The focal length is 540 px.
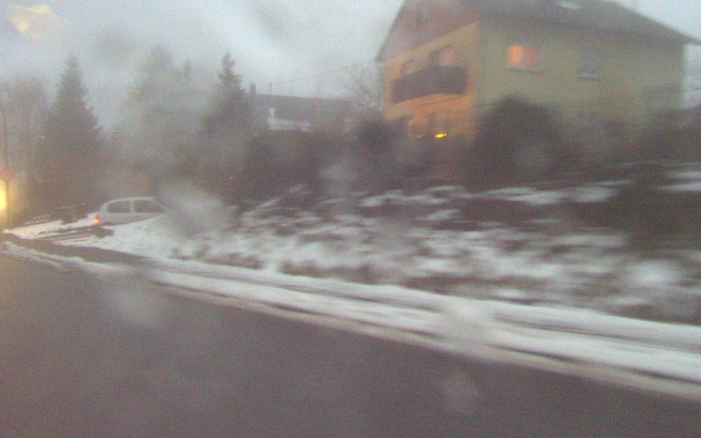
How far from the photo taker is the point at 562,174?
8061 millimetres

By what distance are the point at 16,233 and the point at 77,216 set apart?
304 centimetres

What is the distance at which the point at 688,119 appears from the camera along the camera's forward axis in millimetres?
6639

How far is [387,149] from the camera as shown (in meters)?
10.5

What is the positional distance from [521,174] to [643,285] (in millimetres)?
2913

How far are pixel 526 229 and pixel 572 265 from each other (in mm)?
1018

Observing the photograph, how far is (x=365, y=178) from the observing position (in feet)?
36.6

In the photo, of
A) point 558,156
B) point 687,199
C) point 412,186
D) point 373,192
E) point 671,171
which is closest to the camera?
point 687,199

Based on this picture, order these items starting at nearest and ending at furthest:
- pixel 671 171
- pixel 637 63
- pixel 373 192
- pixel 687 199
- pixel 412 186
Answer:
pixel 687 199 < pixel 671 171 < pixel 637 63 < pixel 412 186 < pixel 373 192

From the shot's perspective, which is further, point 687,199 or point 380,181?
point 380,181

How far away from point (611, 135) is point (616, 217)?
1416 millimetres

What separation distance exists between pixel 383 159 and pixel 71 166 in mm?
24637

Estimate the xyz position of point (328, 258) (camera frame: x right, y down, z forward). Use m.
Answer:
(-0.38, 0.68, 9.66)

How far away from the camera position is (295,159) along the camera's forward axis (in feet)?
39.2

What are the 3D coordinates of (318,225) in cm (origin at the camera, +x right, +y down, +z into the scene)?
(-63, 12, 1087)

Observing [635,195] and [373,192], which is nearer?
[635,195]

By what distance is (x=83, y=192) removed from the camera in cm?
2890

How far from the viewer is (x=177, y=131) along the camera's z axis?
6605 centimetres

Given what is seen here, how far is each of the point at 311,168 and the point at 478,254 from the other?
5144 millimetres

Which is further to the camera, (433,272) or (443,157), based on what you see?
(443,157)

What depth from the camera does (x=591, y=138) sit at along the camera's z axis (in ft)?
25.6

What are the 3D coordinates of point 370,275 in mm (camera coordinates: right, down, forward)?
(338, 887, 8784)

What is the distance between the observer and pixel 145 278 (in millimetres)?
10069
